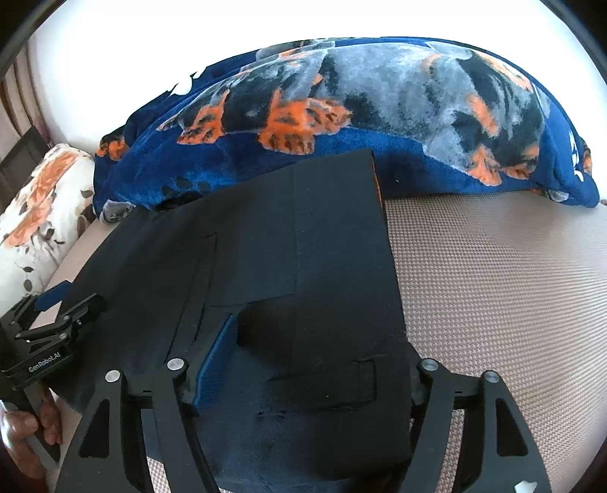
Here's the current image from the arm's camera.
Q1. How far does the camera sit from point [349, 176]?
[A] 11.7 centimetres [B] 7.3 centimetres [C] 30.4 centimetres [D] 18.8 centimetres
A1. A

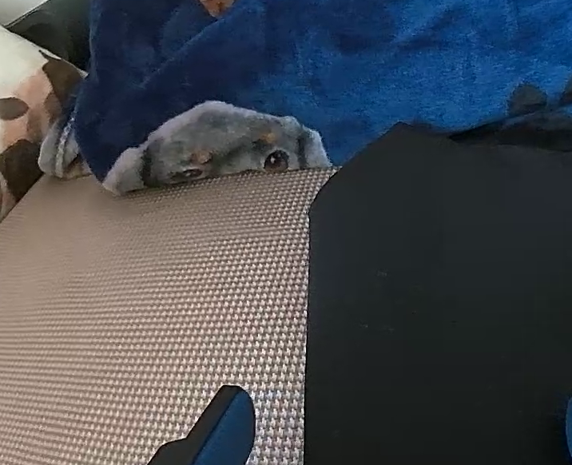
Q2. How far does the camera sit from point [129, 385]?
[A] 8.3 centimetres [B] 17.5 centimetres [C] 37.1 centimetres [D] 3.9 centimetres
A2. B

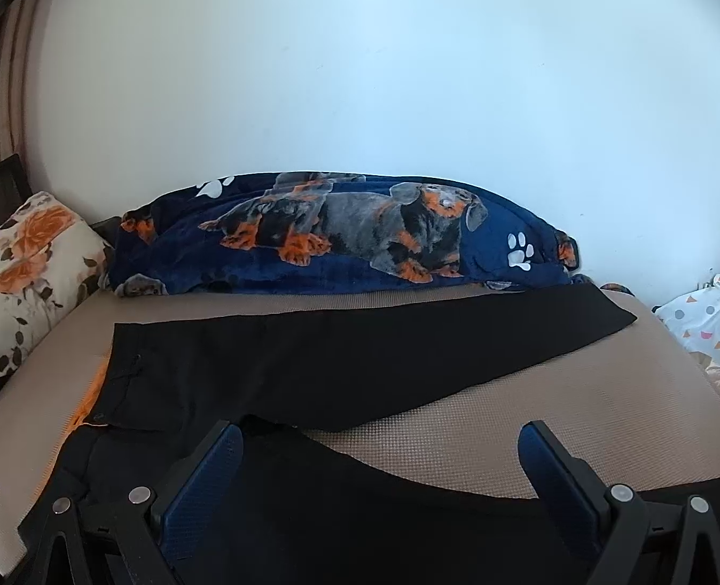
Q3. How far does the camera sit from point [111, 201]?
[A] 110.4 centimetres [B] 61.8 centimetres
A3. B

